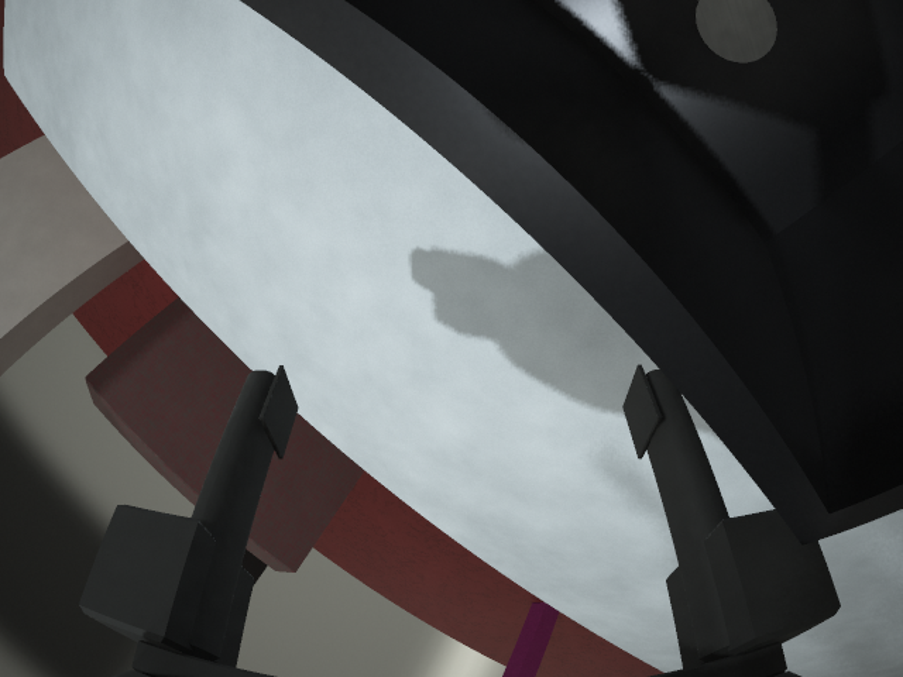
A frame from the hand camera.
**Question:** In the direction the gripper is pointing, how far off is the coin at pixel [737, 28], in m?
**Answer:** roughly 0.030 m

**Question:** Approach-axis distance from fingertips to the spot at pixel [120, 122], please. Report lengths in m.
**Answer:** roughly 0.143 m

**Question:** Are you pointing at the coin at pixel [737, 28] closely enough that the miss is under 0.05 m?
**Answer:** no

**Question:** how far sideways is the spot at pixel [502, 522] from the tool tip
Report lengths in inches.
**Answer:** 1.1 in right

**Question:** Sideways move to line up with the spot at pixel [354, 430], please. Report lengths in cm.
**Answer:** 6.1 cm left

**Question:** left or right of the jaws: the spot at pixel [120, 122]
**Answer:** left

